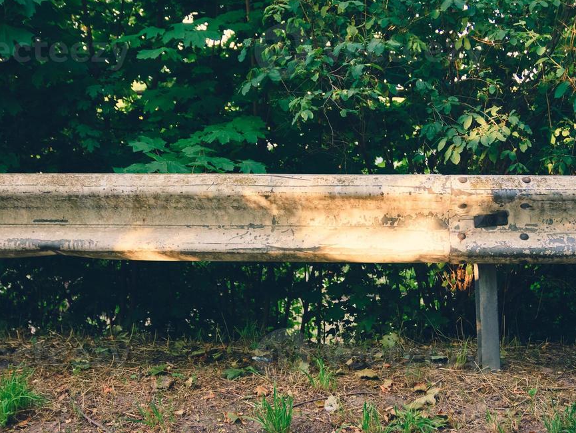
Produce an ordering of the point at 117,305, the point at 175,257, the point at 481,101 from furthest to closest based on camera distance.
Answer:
the point at 117,305 → the point at 481,101 → the point at 175,257

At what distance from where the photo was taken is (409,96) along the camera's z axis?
3.46m

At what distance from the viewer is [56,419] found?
7.90 ft

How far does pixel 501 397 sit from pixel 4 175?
2357 millimetres

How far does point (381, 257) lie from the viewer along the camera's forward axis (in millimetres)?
2604

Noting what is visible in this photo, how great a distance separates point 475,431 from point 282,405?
0.71 m

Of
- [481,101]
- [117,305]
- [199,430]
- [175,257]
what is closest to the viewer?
[199,430]

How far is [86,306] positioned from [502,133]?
284cm

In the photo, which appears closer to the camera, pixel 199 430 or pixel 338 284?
pixel 199 430

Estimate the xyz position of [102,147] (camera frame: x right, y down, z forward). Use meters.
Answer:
(-1.19, -0.45, 4.04)

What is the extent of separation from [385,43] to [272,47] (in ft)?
2.17

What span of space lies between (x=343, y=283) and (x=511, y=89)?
5.09ft

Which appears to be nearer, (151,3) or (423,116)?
(423,116)

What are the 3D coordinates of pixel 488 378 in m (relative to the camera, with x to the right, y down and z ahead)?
(0.87, 0.71, 2.60)

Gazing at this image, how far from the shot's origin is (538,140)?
3.48 m

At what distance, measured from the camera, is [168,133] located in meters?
3.86

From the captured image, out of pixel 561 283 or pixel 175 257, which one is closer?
pixel 175 257

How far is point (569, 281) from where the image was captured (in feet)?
11.8

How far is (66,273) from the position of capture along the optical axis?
4.14 m

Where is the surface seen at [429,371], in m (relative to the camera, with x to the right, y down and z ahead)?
(0.64, 0.71, 2.74)

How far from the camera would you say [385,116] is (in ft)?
11.8

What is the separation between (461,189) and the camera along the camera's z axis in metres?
2.58

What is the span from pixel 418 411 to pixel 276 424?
0.55 meters
